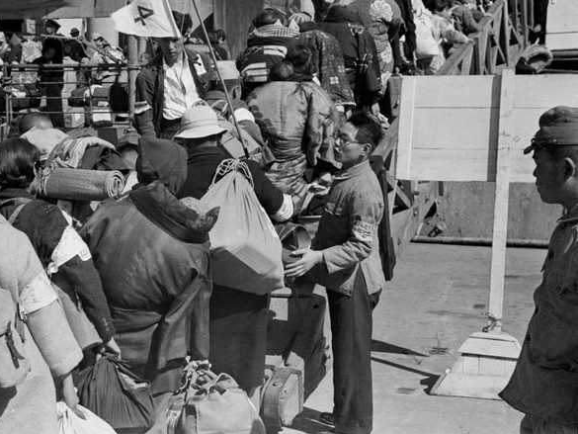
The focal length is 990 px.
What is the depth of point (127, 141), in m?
6.617
